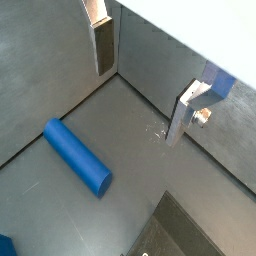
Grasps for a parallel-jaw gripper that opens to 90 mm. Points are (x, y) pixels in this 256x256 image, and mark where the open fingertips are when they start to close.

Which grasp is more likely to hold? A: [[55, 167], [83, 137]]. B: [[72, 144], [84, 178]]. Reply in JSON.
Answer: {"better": "A", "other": "too_narrow"}

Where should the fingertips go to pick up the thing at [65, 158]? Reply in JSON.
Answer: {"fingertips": [[64, 174], [87, 144]]}

